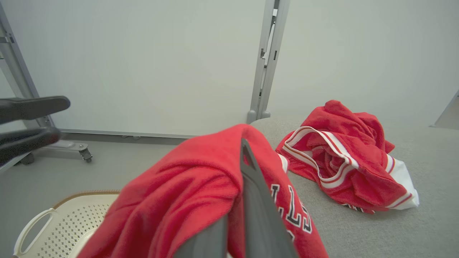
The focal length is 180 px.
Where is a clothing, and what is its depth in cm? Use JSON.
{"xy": [335, 149], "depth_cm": 24.7}
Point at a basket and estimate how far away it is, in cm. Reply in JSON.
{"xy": [79, 212], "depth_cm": 47.4}
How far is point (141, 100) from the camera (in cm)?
77.5
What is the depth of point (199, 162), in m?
0.073
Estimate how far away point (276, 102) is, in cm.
80.0
